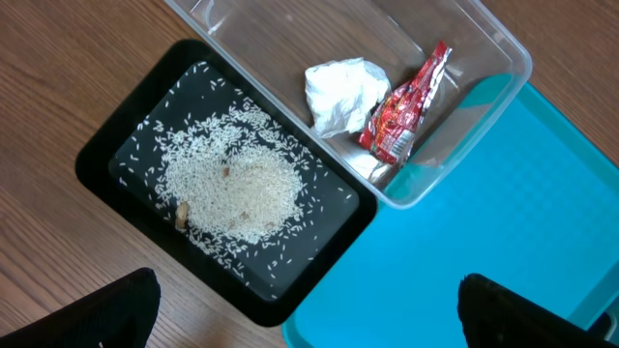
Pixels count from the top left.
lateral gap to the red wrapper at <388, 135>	83 mm right.
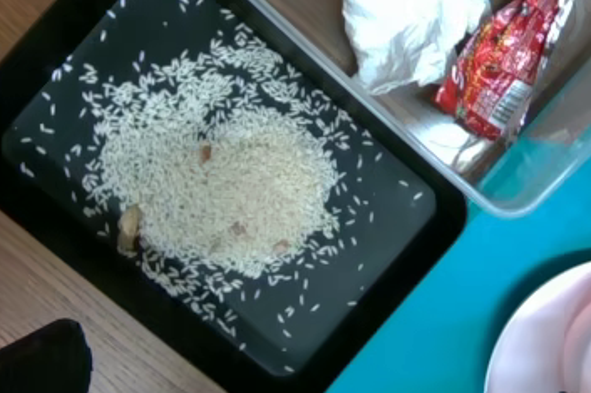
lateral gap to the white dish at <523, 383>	118 mm right.
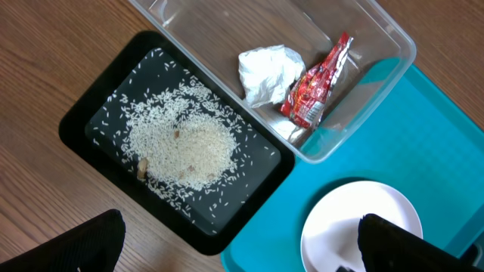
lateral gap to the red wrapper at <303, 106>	83 mm right.
